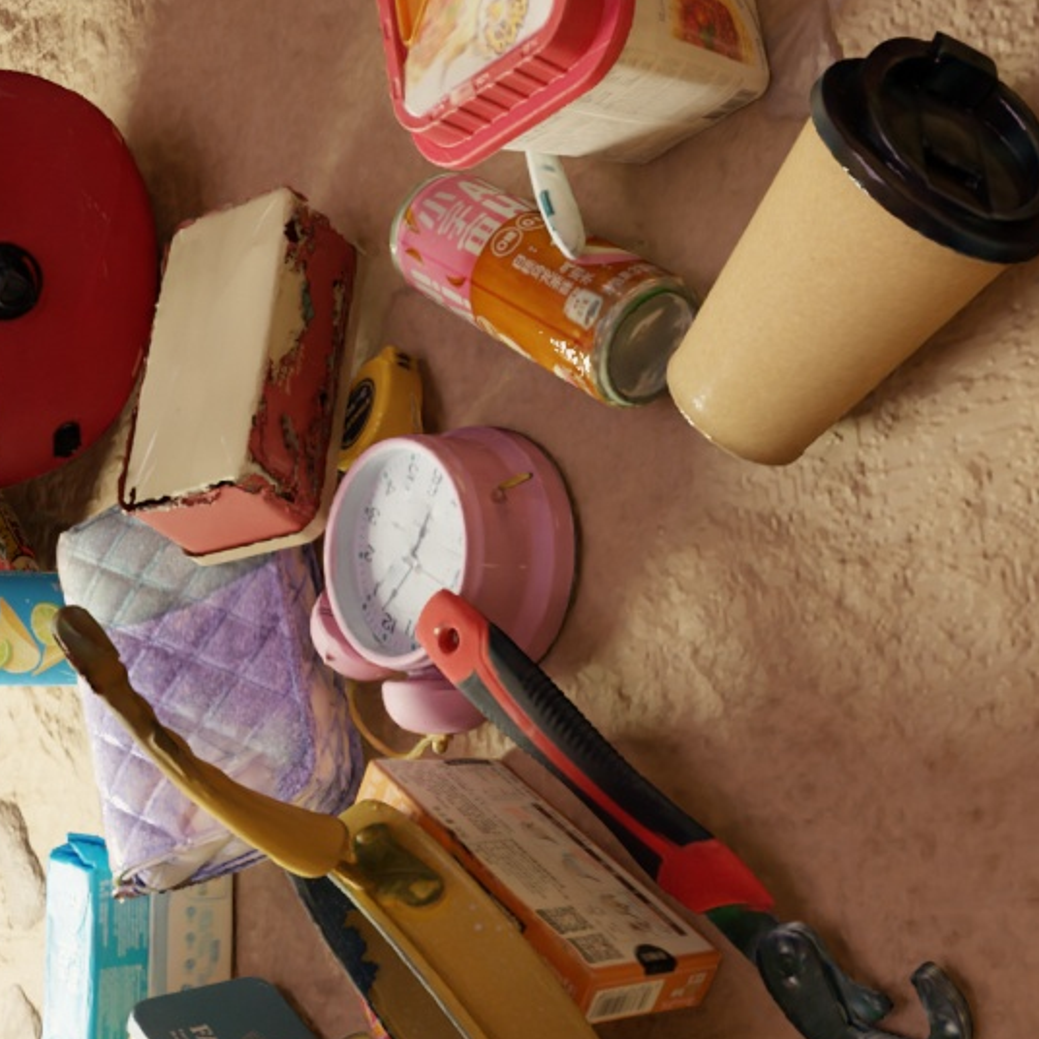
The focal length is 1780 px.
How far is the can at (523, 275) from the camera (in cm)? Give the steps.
Edges: (403, 205), (670, 357)
Actual span ≈ 12.9 cm
Apparent span = sqrt((670 - 403)^2 + (357 - 205)^2) = 307 px
Distance = focal length * actual span / apparent span = 1780 * 12.9 / 307 = 74.8 cm
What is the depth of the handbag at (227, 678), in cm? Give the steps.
Edges: (111, 506), (182, 887)
Actual span ≈ 19.3 cm
Apparent span = sqrt((182 - 111)^2 + (887 - 506)^2) = 388 px
Distance = focal length * actual span / apparent span = 1780 * 19.3 / 388 = 88.5 cm
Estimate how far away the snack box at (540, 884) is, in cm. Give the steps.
Edges: (423, 758), (683, 1009)
Actual span ≈ 14.8 cm
Apparent span = sqrt((683 - 423)^2 + (1009 - 758)^2) = 361 px
Distance = focal length * actual span / apparent span = 1780 * 14.8 / 361 = 73.0 cm
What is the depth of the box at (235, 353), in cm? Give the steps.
Edges: (283, 188), (207, 563)
Actual span ≈ 18.1 cm
Apparent span = sqrt((283 - 207)^2 + (563 - 188)^2) = 383 px
Distance = focal length * actual span / apparent span = 1780 * 18.1 / 383 = 84.1 cm
